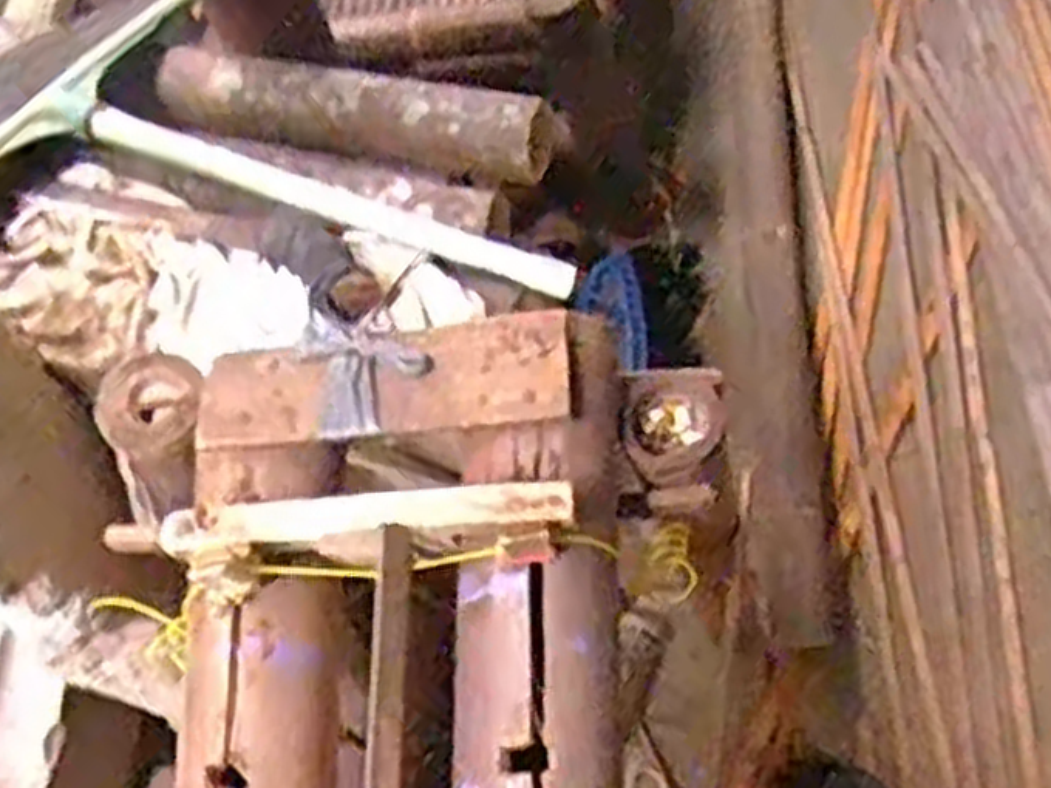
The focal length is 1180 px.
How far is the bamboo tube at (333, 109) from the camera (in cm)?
97.6
